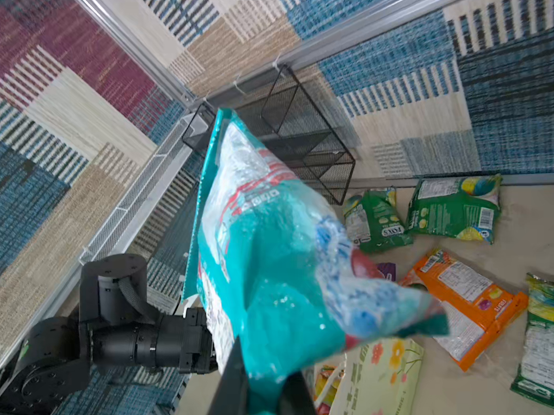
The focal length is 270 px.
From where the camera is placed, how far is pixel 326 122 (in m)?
0.585

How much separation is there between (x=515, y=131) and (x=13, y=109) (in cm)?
97.3

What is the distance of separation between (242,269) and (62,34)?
79.1 centimetres

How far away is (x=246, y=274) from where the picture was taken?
0.091 m

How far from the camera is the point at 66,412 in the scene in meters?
0.618

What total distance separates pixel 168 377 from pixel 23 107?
75.6 centimetres

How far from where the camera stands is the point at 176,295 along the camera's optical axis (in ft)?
2.636

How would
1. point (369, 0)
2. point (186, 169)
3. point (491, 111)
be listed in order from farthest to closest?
point (186, 169) → point (491, 111) → point (369, 0)

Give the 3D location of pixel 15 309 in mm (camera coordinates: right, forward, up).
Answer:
(-561, 543, -203)

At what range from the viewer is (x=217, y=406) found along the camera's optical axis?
65 millimetres

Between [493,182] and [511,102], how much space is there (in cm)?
13.5

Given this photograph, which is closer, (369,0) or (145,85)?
(369,0)

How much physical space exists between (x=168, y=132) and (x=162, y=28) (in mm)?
258

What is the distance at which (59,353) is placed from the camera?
0.273 meters

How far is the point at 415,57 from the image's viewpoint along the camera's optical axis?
45.1cm

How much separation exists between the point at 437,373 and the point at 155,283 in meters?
0.679

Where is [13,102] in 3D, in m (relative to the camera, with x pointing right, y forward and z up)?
(-0.556, 0.523, 0.209)

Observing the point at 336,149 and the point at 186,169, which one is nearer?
the point at 336,149

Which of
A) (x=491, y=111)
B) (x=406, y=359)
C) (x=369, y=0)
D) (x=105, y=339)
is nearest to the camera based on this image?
(x=105, y=339)

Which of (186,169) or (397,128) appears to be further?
(186,169)

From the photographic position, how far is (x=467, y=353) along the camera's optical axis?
416mm

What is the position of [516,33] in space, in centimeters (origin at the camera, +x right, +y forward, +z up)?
(32.2, 37.6, 22.2)

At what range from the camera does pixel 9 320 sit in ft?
1.764
